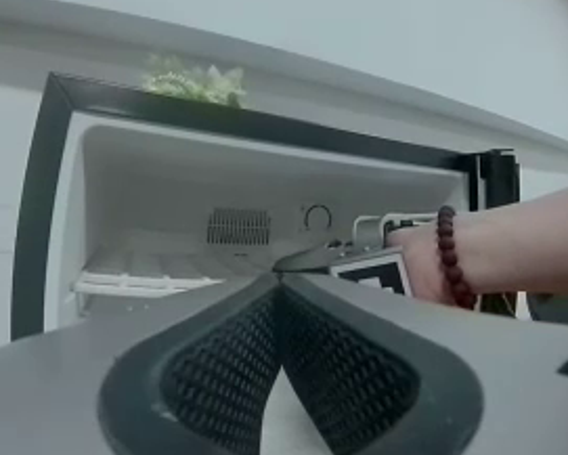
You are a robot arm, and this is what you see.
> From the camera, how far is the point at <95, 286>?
about 0.214 metres
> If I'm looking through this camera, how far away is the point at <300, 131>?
about 0.208 metres
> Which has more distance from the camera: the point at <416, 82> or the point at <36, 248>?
the point at <416, 82>
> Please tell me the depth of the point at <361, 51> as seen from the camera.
about 0.696 metres
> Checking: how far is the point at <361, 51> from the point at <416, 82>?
about 0.200 metres
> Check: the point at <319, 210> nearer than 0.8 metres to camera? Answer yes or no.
yes
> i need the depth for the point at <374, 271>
about 0.225 metres
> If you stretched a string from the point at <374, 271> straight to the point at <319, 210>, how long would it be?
about 0.265 metres
